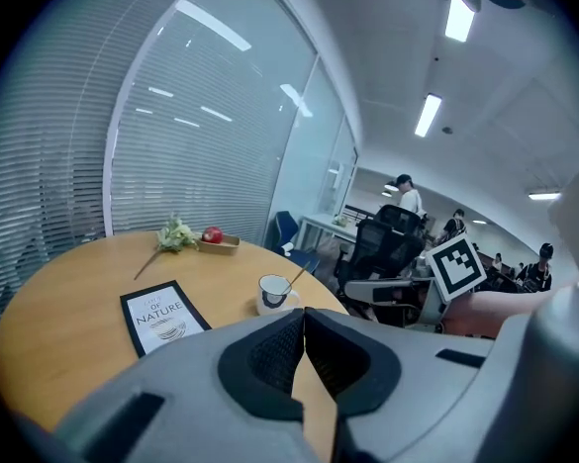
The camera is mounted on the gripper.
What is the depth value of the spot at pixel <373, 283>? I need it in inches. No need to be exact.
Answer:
About 7 in.
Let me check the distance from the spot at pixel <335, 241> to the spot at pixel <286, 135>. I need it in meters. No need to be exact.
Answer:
I'd say 3.09 m.
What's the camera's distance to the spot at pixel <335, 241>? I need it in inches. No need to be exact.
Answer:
The camera is 148 in from the spot at pixel <335, 241>.
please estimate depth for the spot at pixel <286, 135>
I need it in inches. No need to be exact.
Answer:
It's roughly 43 in from the lens.
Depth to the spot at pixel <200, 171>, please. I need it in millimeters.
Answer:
Somewhere near 700 mm.
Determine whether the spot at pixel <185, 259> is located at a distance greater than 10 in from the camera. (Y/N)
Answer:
Y
